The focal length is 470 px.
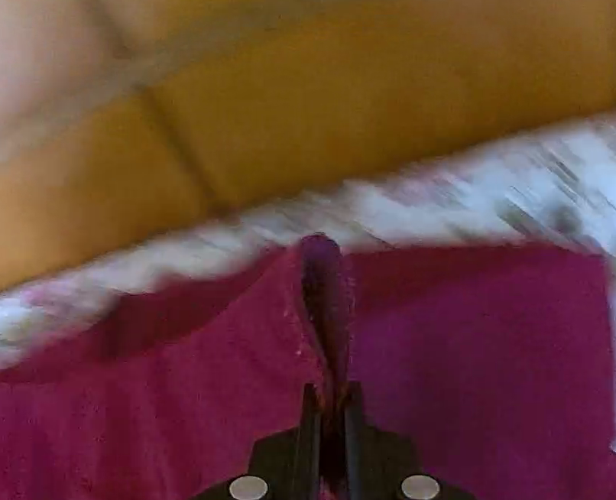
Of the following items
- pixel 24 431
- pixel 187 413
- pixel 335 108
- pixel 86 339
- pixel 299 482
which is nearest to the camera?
pixel 299 482

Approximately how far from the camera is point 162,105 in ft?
1.17

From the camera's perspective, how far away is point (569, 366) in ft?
0.56

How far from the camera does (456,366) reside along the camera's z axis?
18.7 cm

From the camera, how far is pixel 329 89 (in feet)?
1.16

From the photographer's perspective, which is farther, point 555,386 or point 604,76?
point 604,76

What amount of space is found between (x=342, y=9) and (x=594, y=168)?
20.2 cm

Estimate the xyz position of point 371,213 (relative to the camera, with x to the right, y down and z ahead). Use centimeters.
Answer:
(4.1, -2.4, 31.6)

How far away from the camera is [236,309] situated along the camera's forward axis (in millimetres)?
260

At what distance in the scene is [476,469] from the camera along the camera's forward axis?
0.520 ft

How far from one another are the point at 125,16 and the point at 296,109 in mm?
151

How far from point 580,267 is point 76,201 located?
410 mm

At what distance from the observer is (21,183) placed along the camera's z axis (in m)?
0.40

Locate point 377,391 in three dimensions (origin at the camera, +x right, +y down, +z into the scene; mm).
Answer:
(29, 58, 193)

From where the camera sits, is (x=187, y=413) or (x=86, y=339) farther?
(x=86, y=339)

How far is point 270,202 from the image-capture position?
1.357 ft

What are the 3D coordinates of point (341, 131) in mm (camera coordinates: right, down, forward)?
(26, -95, 380)

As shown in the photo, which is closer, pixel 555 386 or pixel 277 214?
pixel 555 386

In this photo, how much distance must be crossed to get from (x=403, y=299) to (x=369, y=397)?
2.05 inches

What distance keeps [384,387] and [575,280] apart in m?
0.10

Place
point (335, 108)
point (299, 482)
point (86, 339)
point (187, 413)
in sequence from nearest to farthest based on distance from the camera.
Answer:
point (299, 482)
point (187, 413)
point (86, 339)
point (335, 108)

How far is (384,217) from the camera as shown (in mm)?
308

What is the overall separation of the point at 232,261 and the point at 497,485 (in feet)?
0.77
